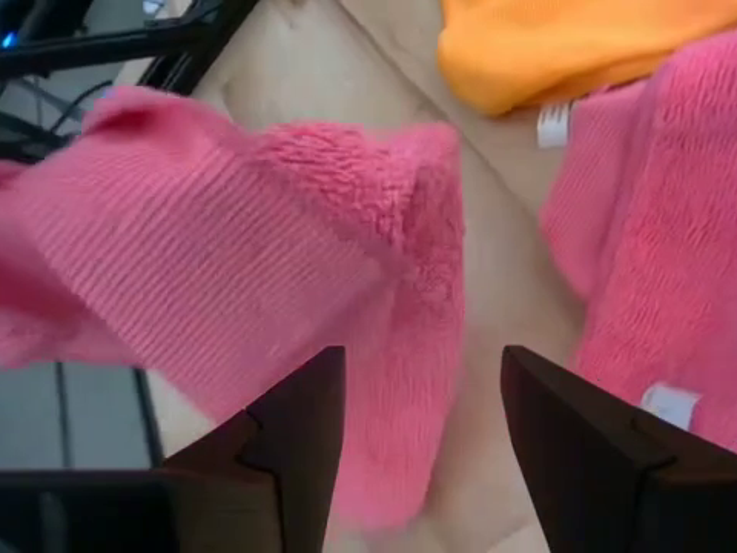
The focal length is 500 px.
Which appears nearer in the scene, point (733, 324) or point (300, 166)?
point (300, 166)

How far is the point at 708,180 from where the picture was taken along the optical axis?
17.2 cm

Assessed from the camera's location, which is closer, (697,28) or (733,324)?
(733,324)

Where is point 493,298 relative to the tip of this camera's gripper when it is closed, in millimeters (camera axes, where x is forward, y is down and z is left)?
(151, -7, -52)

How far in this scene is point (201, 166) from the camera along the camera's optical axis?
113 mm

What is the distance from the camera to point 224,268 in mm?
123

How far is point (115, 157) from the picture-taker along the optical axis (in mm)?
115

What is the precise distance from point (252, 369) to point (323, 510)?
0.208ft

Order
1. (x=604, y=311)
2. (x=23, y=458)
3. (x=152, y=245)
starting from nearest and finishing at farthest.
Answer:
(x=152, y=245)
(x=604, y=311)
(x=23, y=458)

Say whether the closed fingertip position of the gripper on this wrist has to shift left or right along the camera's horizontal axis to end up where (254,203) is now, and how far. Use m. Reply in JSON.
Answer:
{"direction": "left", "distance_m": 0.041}

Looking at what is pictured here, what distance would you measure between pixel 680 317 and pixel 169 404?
0.382 metres

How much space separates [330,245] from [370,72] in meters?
0.274

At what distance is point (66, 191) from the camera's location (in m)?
0.111

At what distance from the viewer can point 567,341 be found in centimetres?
23.0

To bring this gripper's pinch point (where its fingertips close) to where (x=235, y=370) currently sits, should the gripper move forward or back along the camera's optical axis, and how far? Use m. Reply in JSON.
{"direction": "forward", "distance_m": 0.028}

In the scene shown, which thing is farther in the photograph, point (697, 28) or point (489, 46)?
point (489, 46)

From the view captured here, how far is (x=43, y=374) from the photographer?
2.586 m

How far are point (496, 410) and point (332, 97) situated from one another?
26.6cm

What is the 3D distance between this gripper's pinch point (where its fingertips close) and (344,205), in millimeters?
47

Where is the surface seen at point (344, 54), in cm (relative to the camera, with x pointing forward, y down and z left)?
(38.9, -17.5, 1.9)

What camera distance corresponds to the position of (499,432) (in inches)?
9.43

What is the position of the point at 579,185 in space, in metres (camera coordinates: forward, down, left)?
(0.204, -0.038, -0.089)

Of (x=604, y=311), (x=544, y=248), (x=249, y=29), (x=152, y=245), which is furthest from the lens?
(x=249, y=29)

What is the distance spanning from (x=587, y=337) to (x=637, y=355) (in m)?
0.023

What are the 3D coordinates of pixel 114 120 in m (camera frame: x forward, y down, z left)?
(0.121, -0.038, 0.062)

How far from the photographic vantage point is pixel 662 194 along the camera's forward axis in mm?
181
